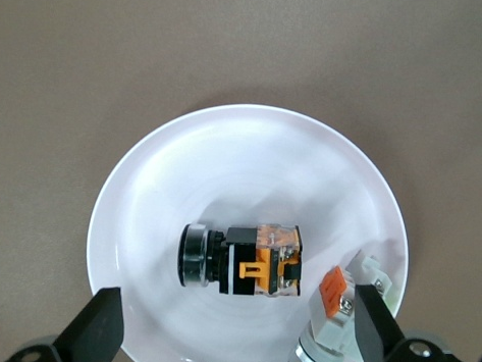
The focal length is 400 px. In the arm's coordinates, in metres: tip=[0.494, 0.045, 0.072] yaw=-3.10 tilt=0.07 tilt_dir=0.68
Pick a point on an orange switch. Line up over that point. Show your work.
Orange switch: at (243, 260)
Spot straight below the gripper: (247, 248)
Gap right in the image ≈ -0.003 m
Gap up in the image ≈ -0.007 m
Image right, in the arm's axes = (cos(yaw), sin(yaw)) = (cos(-3.10), sin(-3.10)) = (-0.999, -0.042)
Image up, in the arm's axes = (-sin(yaw), cos(yaw)) = (0.042, -0.999)
Move = gap right × image right + gap up × image up = -0.003 × (-0.999, -0.042) + (-0.007) × (0.042, -0.999) = (0.003, 0.007) m
Target = tip + move = (0.494, 0.045) + (0.003, 0.007) = (0.497, 0.052) m
Length of the move = √(0.003² + 0.007²) = 0.008 m
Lined up to begin with (within 0.02 m)? 0.008 < 0.02, so yes
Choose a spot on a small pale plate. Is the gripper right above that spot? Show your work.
Small pale plate: at (243, 163)
Spot straight below the gripper: (247, 248)
Gap right in the image ≈ -0.004 m
Gap up in the image ≈ 0.039 m
Image right, in the arm's axes = (cos(yaw), sin(yaw)) = (cos(-3.10), sin(-3.10)) = (-0.999, -0.042)
Image up, in the arm's axes = (-sin(yaw), cos(yaw)) = (0.042, -0.999)
Move = gap right × image right + gap up × image up = -0.004 × (-0.999, -0.042) + 0.039 × (0.042, -0.999) = (0.006, -0.039) m
Target = tip + move = (0.494, 0.045) + (0.006, -0.039) = (0.500, 0.006) m
Length of the move = √(0.006² + (-0.039)²) = 0.039 m
Lined up (within 0.02 m)? 0.039 ≥ 0.02, so no
